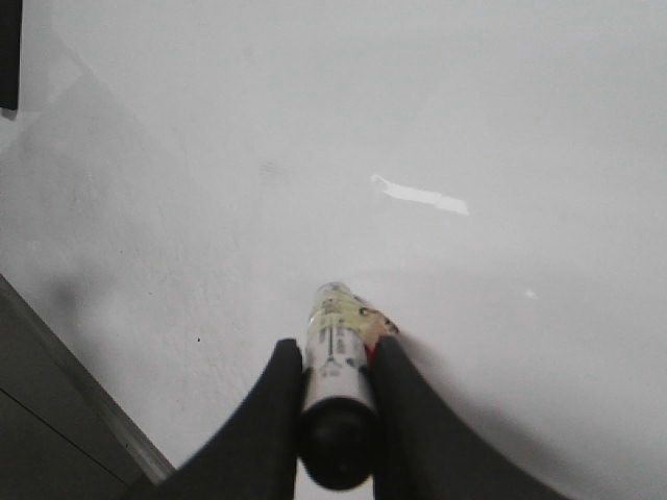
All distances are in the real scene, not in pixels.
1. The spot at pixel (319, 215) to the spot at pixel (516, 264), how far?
0.091 metres
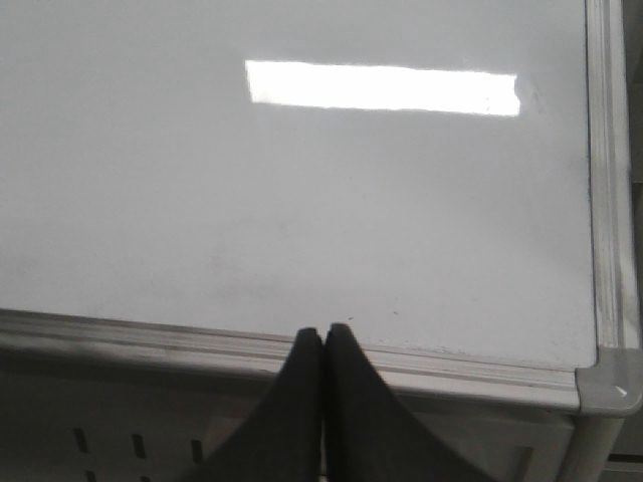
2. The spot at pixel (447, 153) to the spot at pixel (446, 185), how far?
0.018 metres
